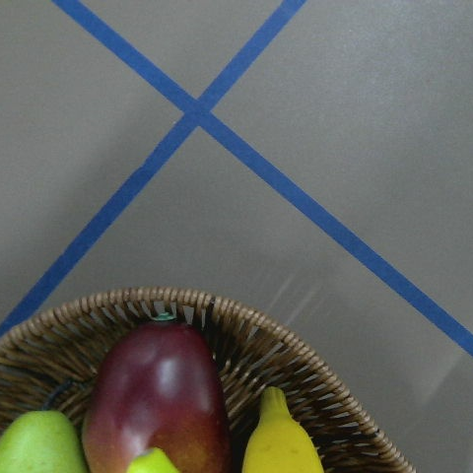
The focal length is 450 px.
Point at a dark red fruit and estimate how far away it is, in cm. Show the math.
Pixel: (163, 389)
Edge pixels: (92, 397), (223, 397)
Size in the image = 223 - 92 = 131 px
Real size: about 6.0 cm
Depth = focal length * real size / size in the image = 450 * 6.0 / 131 = 20.6 cm
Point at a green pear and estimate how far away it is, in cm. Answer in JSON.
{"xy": [33, 444], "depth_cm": 20.3}
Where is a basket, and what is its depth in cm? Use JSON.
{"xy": [290, 360], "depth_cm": 22.9}
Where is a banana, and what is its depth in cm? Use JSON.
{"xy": [280, 444], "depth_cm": 18.9}
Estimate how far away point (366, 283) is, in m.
0.266
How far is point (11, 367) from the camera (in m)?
0.219
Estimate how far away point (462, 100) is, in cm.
26.9
